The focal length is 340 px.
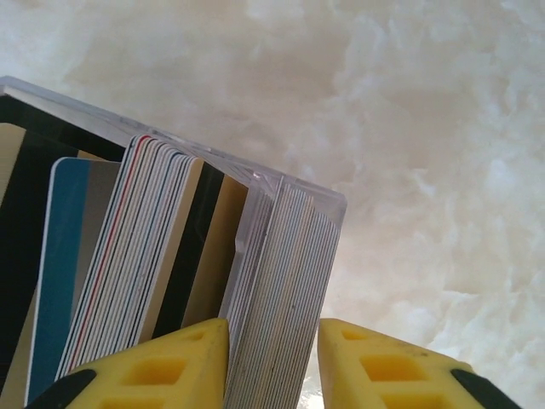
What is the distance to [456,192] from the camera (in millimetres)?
179

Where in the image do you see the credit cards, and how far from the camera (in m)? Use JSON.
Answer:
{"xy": [281, 282], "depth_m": 0.090}

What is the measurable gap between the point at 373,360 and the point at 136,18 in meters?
0.158

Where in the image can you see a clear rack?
(294, 187)

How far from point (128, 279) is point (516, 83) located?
0.225 metres

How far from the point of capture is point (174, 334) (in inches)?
3.13

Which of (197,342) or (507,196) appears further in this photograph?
(507,196)

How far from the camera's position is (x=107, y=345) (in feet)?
0.251

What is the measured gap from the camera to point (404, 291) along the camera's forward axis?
0.171 meters

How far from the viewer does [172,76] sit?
0.482ft

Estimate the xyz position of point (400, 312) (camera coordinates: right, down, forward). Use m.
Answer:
(0.065, 0.053, 0.170)

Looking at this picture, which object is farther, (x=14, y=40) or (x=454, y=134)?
(x=454, y=134)

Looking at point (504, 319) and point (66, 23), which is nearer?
point (66, 23)

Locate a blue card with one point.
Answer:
(63, 256)

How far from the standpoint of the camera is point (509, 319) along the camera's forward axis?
0.608ft

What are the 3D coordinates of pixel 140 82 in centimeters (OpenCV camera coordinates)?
(-5.7, -5.4, 14.4)

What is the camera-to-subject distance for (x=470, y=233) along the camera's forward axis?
18.1 cm

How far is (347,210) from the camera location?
164 millimetres

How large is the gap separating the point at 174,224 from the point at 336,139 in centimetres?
10.8
